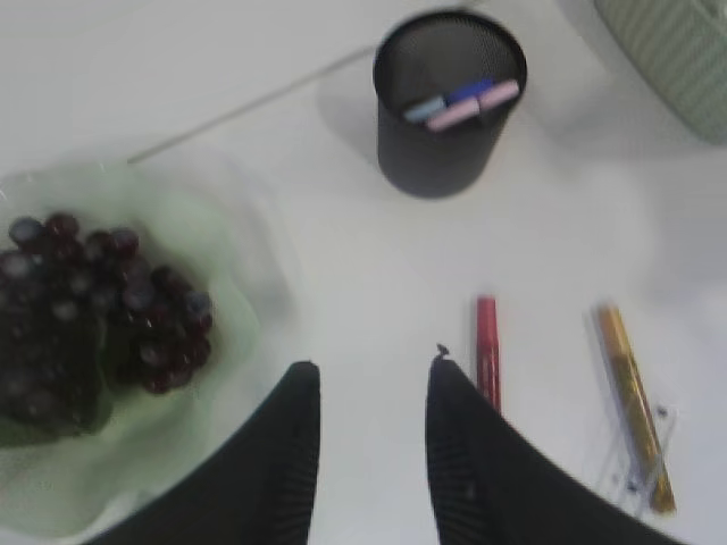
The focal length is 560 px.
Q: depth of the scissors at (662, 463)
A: Around 329 mm.
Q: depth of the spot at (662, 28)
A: Around 352 mm.
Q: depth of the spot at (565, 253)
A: Around 377 mm.
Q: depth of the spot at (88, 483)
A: Around 322 mm.
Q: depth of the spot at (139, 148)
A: Around 407 mm.
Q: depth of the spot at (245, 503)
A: Around 70 mm.
